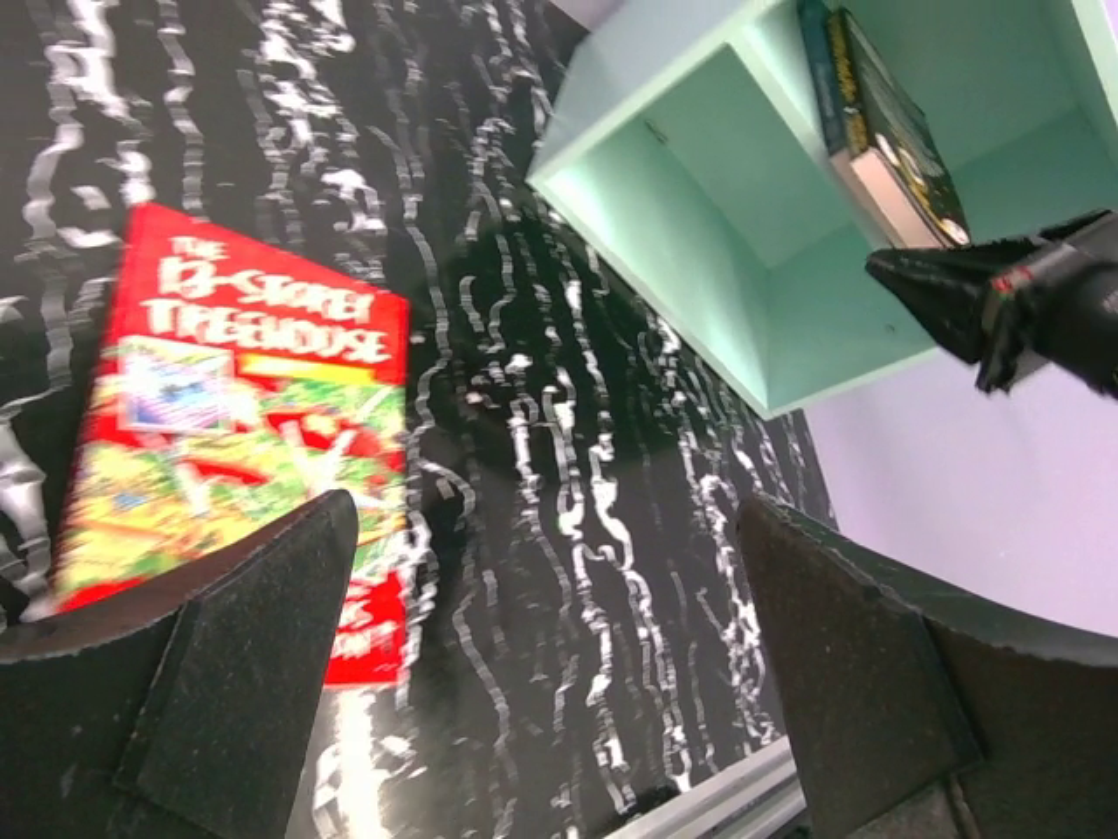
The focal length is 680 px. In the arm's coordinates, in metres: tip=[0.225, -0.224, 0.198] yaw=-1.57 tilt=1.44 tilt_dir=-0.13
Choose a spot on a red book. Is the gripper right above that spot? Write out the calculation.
Red book: pixel (250, 383)
Spot straight below the gripper: (212, 641)
Offset right in the image: about -0.018 m, ignoring height (the point only appears right of the landing spot because of the viewpoint)
Offset up in the image: about 0.103 m
Image right, in the arm's axes = (cos(yaw), sin(yaw)) = (cos(-1.57), sin(-1.57)) = (0.001, -1.000)
Image up, in the arm's axes = (-sin(yaw), cos(yaw)) = (1.000, 0.001)
Move = offset right * image right + offset up * image up = -0.018 * (0.001, -1.000) + 0.103 * (1.000, 0.001) = (0.103, 0.018) m
Goal = tip + move = (0.225, -0.224) + (0.103, 0.018) = (0.328, -0.206) m
Distance to move = sqrt(0.103^2 + 0.018^2) = 0.105 m
Lined up (within 0.02 m)? 0.105 >= 0.02, so no
